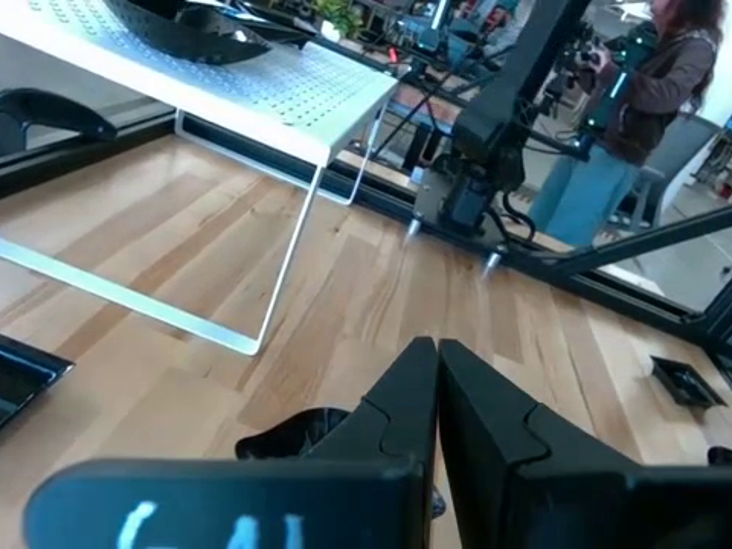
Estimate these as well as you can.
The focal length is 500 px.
1. What's the camera's distance to the spot at (80, 441)? Use a full sentence.
In this image, the depth of the spot at (80, 441) is roughly 251 millimetres.
2. checking depth order, the spot at (52, 307) or the spot at (17, 109) nearer the camera? Use a full sentence.
Looking at the spot at (52, 307) and the spot at (17, 109), the camera sits closer to the spot at (52, 307).
3. For this image, determine the depth of the spot at (714, 194). Use a full sentence.
The distance from the camera to the spot at (714, 194) is 3422 millimetres.
4. Quick one: depth of the spot at (708, 340)? Use a full sentence.
Seen from the camera, the spot at (708, 340) lies at a depth of 612 millimetres.
5. depth check: the spot at (131, 397) vs the spot at (363, 308), which is farther
Use a full sentence.
Of the spot at (131, 397) and the spot at (363, 308), the more distant from the viewpoint is the spot at (363, 308).
